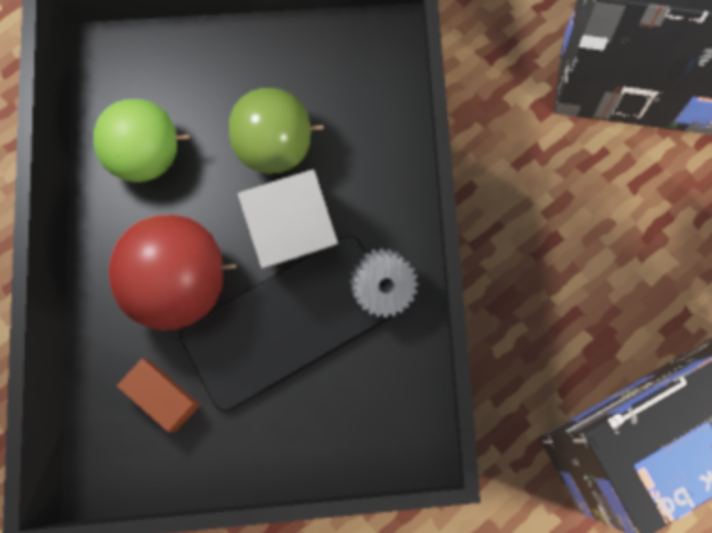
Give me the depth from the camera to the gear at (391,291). 69.2 centimetres
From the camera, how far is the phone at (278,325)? 71.9 centimetres
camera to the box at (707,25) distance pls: 55.1 centimetres
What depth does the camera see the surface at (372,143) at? 74.8 centimetres
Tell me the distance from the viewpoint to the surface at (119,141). 70.0 centimetres
